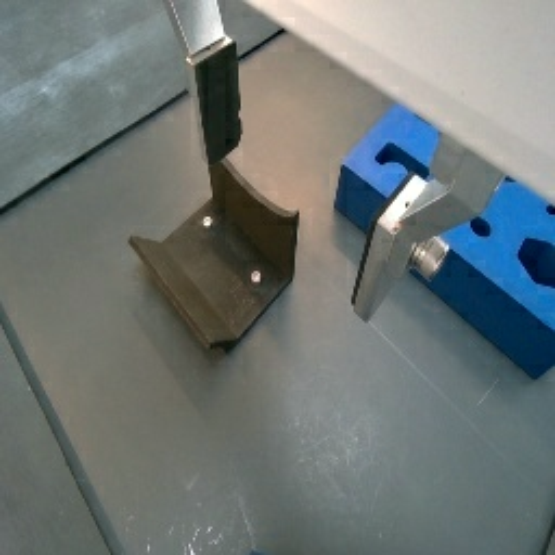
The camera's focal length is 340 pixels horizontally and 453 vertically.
Give the depth of the spot at <137, 527> relative to the camera. Report lengths in mm. Digits only.
Answer: 247
Distance of the spot at <100, 441> from the lens in mm? Digits only.
Answer: 273
Estimate how far from the lens the spot at <280, 386> is. Report lengths in mm. Digits only.
Answer: 295
